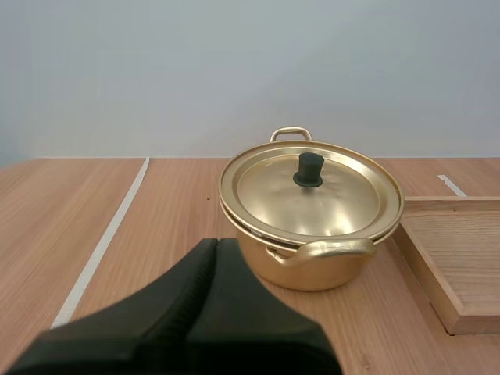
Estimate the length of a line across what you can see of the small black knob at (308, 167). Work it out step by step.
Actual span ≈ 3.3 cm
Opposite edges: (306, 187), (310, 152)
Span in pixels = √((310 − 306)² + (187 − 152)²) = 35 px
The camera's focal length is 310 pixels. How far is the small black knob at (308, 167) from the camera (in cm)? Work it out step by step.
Depth = focal length × actual span ÷ span in pixels = 310 × 3.3 ÷ 35 = 29.2 cm
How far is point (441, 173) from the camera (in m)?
0.484
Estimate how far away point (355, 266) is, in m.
0.252
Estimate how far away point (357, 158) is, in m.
0.333
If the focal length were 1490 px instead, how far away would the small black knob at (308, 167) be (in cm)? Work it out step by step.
Depth = focal length × actual span ÷ span in pixels = 1490 × 3.3 ÷ 35 = 140.5 cm
